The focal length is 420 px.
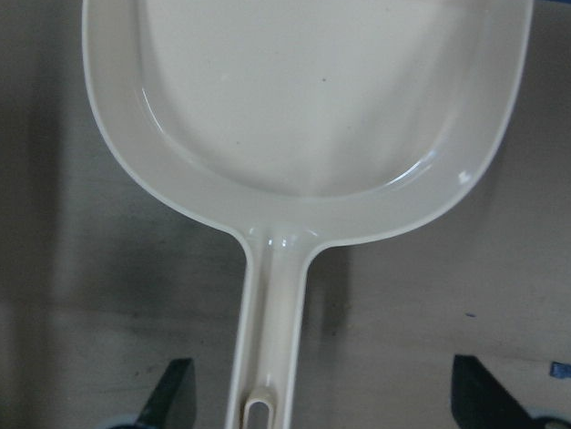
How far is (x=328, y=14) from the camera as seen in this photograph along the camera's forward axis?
0.817 feet

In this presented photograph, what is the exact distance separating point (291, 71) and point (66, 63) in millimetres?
137

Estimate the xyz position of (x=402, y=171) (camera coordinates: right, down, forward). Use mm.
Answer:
(74, -27, 266)

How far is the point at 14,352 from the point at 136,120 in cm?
18.3

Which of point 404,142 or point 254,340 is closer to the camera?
point 254,340

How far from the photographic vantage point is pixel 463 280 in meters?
0.279

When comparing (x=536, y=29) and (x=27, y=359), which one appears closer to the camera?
(x=536, y=29)

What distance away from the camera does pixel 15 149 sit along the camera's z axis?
0.266 metres

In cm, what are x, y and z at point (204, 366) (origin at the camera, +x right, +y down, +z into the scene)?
(-5.6, 10.5, 29.1)

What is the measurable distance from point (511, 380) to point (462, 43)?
0.751 ft

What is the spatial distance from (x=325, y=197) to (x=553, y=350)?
192 millimetres

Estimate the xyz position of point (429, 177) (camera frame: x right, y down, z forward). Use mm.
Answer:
(87, -23, 253)

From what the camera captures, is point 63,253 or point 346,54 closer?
point 346,54

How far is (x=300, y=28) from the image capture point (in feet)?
0.822

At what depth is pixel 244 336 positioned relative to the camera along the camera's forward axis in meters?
0.202

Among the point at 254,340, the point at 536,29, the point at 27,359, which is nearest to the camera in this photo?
the point at 254,340

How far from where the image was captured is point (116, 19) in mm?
235

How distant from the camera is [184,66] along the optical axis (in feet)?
0.837

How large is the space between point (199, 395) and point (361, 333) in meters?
0.120

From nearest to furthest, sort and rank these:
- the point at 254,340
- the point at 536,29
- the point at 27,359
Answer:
the point at 254,340, the point at 536,29, the point at 27,359

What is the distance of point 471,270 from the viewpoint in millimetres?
278

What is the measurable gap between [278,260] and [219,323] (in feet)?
0.318

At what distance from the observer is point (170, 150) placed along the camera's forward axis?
0.264m
